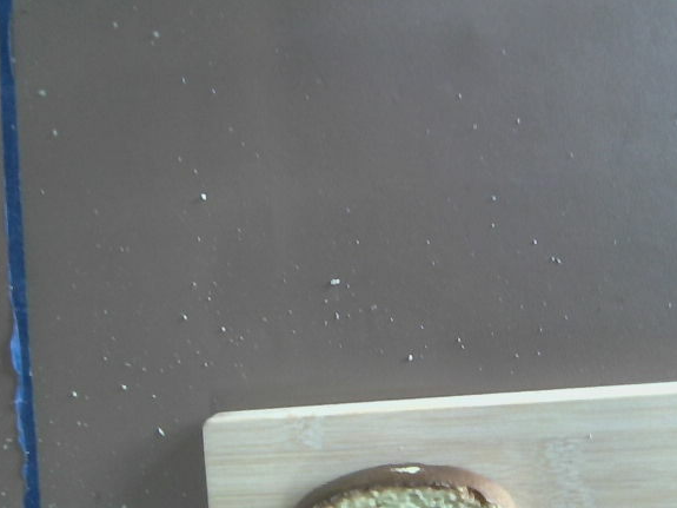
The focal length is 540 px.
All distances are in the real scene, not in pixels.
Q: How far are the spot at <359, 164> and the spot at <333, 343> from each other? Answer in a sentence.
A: Measured in 3D, the distance from the spot at <359, 164> to the spot at <333, 343> is 0.089 m.
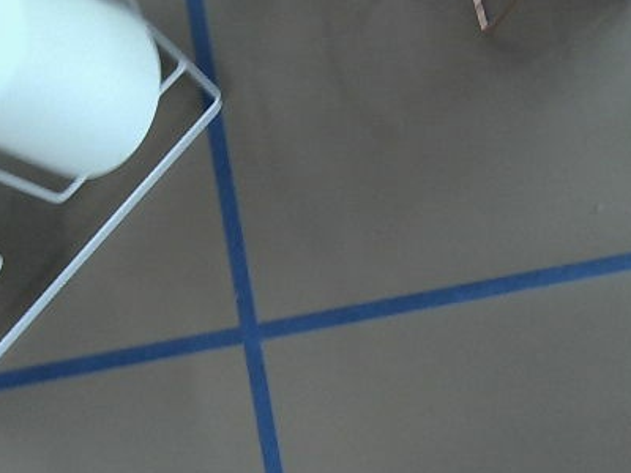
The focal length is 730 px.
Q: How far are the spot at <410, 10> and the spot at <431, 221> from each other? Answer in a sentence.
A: Measured in 3D, the distance from the spot at <410, 10> to the spot at <431, 221> is 0.121 m.
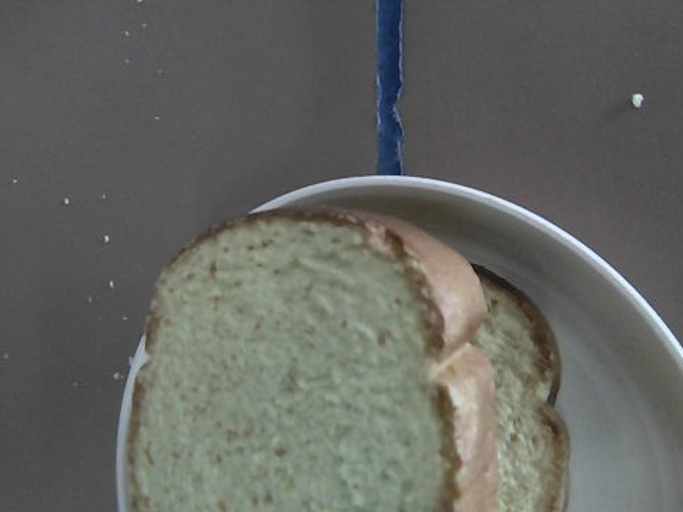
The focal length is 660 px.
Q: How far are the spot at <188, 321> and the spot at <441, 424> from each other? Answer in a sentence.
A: Measured in 3D, the distance from the spot at <188, 321> to the spot at <441, 424> is 0.071 m.
